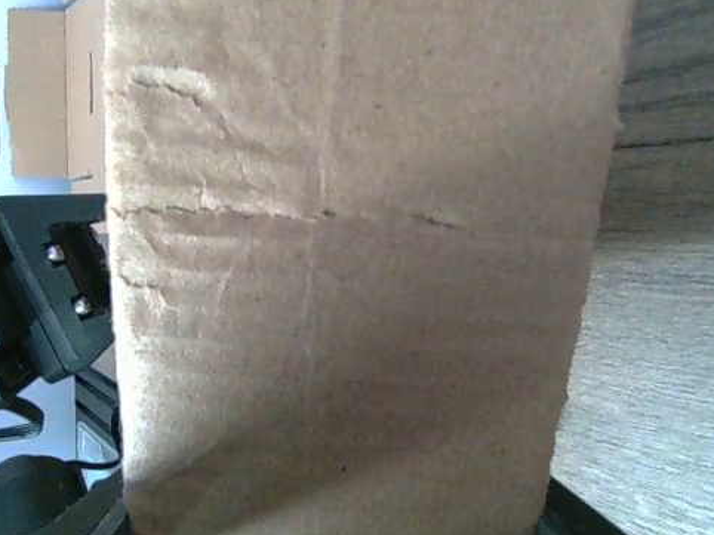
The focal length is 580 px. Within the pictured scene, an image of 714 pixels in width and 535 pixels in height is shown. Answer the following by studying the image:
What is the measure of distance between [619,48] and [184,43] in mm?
47

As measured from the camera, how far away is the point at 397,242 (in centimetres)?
6.6

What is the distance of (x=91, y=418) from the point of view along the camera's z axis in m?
0.605

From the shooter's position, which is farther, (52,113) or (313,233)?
(52,113)

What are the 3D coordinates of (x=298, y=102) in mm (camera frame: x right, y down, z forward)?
(-6, -18, 63)

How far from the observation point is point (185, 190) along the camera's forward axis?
0.210 feet

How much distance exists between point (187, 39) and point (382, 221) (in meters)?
0.029

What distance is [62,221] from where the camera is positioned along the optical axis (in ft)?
0.649

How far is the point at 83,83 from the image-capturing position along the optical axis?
572 millimetres

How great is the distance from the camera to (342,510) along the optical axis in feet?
0.236

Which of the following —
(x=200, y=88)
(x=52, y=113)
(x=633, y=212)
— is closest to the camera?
(x=200, y=88)

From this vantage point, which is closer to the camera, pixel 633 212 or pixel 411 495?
pixel 411 495

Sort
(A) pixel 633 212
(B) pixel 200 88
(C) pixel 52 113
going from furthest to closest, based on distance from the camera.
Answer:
(C) pixel 52 113 > (A) pixel 633 212 > (B) pixel 200 88

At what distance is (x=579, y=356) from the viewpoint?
0.198 meters

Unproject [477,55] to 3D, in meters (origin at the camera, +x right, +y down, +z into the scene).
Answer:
(0.013, -0.022, 0.062)

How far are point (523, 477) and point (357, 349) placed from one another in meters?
0.027

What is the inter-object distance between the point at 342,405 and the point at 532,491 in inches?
1.05

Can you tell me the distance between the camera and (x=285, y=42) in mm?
62

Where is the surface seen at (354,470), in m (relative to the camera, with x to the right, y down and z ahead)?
(0.000, 0.025, 0.071)

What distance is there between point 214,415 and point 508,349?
36 millimetres

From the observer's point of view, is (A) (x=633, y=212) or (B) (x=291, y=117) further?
(A) (x=633, y=212)

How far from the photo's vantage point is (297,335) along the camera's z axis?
68mm

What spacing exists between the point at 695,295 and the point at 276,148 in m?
0.153
